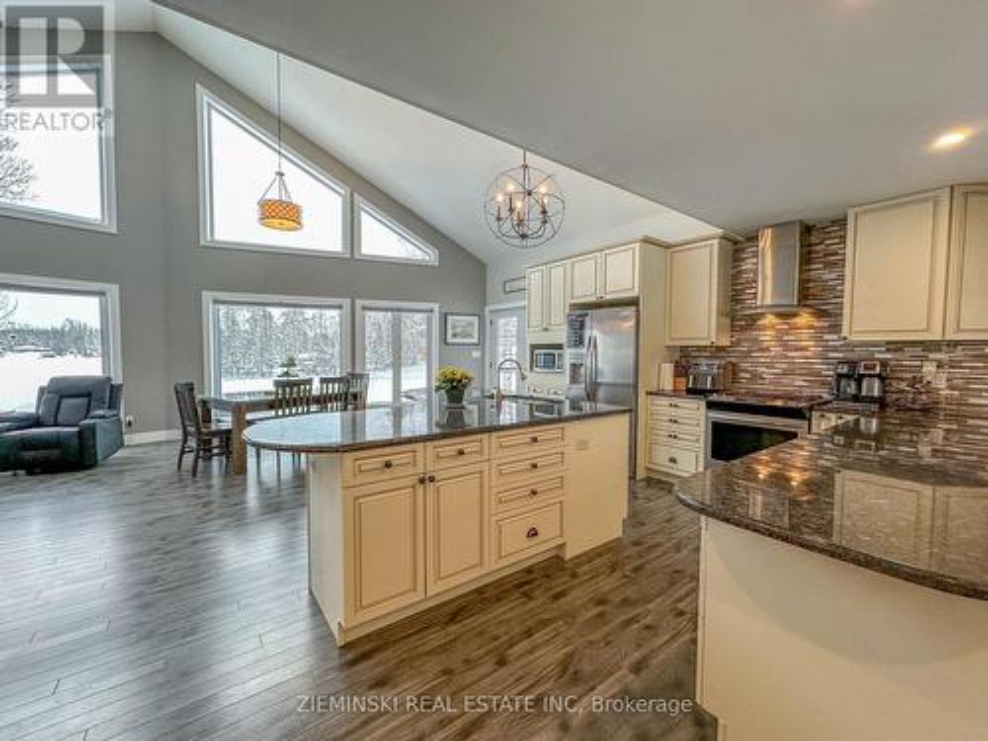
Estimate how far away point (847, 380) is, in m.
3.583
